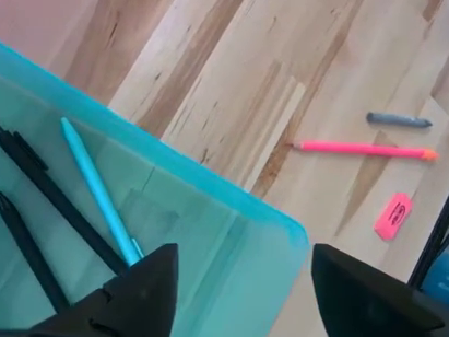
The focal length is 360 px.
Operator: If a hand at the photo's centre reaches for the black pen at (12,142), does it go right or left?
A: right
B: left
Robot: B
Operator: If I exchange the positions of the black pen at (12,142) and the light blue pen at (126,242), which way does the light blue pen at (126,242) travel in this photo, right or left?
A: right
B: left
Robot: B
